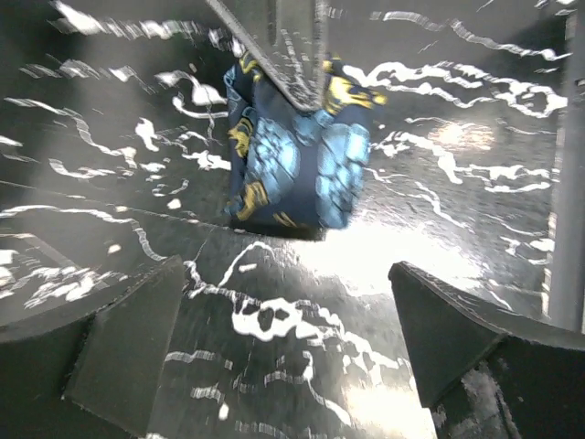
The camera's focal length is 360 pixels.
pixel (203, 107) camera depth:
24.9 cm
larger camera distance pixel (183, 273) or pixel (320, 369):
pixel (320, 369)
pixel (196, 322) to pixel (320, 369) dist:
8.5 cm
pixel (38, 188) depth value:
23.9 cm
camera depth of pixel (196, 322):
22.9 cm
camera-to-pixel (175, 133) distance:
24.6 cm
